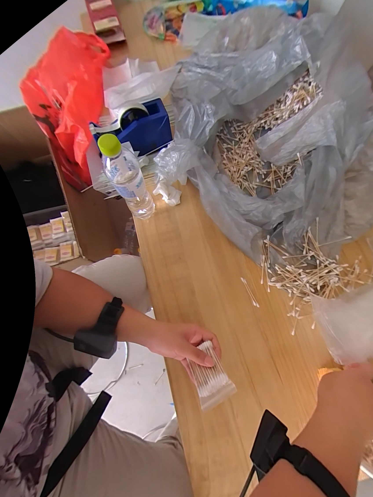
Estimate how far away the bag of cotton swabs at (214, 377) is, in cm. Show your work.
Endpoints: (197, 346), (225, 399)
Actual size ≈ 10.5 cm
Apparent size = sqrt((225 - 197)^2 + (399 - 346)^2) = 60 px
Focal length ≈ 180 px
Depth = focal length * actual size / apparent size = 180 * 10.5 / 60 = 31.5 cm
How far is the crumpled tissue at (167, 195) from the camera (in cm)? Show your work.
Endpoints: (156, 186), (180, 202)
Actual size ≈ 8.1 cm
Apparent size = sqrt((180 - 156)^2 + (202 - 186)^2) = 29 px
Depth = focal length * actual size / apparent size = 180 * 8.1 / 29 = 50.3 cm
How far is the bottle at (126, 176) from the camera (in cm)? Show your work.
Endpoints: (108, 133), (141, 218)
Actual size ≈ 20.0 cm
Apparent size = sqrt((141 - 108)^2 + (218 - 133)^2) = 91 px
Depth = focal length * actual size / apparent size = 180 * 20.0 / 91 = 39.6 cm
